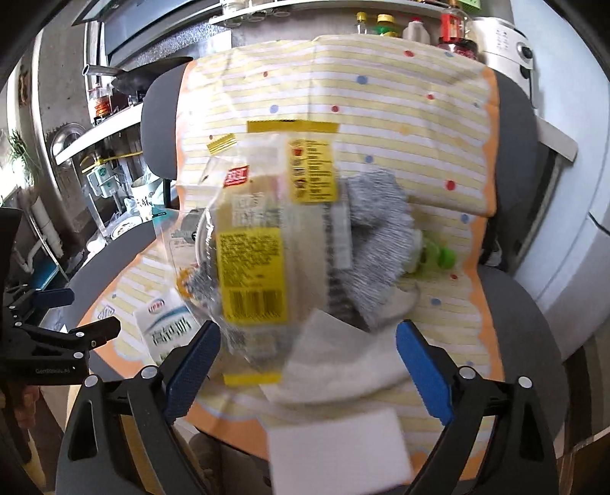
The distance between the lens and the green bottle at (435, 259) is 310 mm.
The camera sees the white tissue at (343, 366) at a depth of 175 mm.
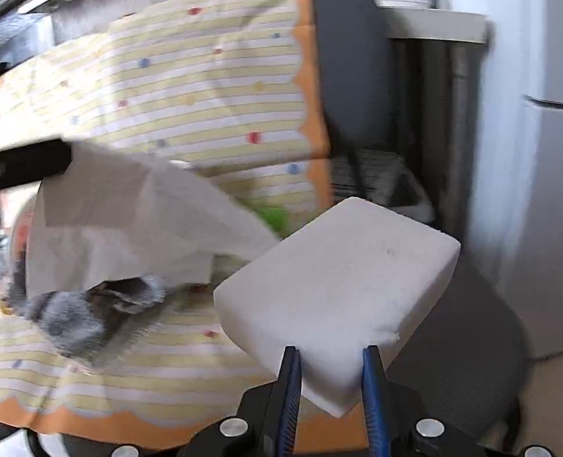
The distance between the lens and the cloth-draped office chair at (472, 316) is 271 mm.
The camera sees the spot at pixel (457, 281) at a depth of 315 mm.
